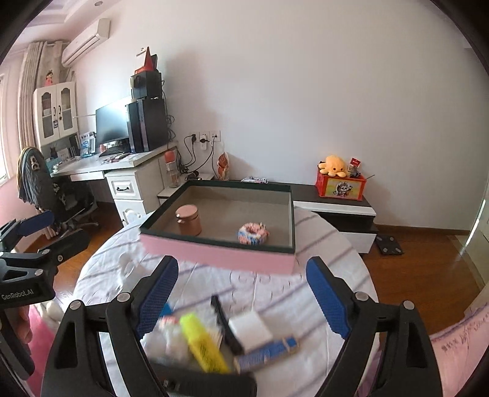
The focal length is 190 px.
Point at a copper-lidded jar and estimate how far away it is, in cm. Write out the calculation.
Location: (189, 220)
Edge pixels: (177, 223), (199, 218)
Size in the image = √((199 − 177)² + (223 − 218)²) = 23 px
Actual size ≈ 4.5 cm
Depth = focal length × actual size ÷ size in the image = 190 × 4.5 ÷ 23 = 37.2 cm
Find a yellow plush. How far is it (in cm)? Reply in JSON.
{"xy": [334, 165], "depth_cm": 109.1}
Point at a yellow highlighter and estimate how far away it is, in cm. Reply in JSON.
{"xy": [203, 344], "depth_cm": 15.9}
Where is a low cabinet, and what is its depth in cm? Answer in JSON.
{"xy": [333, 208], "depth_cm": 107.2}
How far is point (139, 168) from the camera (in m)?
1.018
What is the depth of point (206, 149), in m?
1.395
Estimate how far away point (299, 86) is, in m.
1.051
